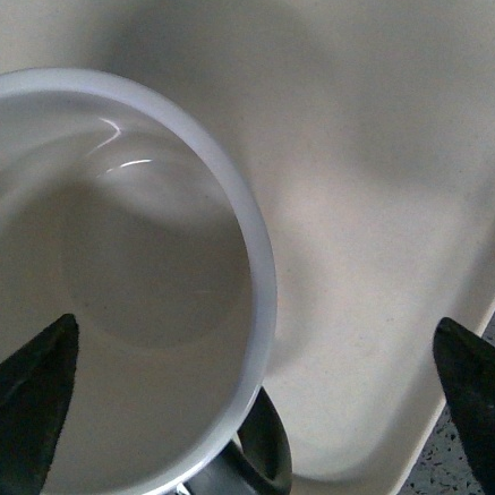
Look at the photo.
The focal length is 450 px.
1. Required end-effector translation to the mug at x=52, y=191 (cm)? Round it. Digits only. Count right and up and forward as positive.
[-7, 0, 7]
2. Fingertips: closer than 2 cm to the handle at x=258, y=469?
no
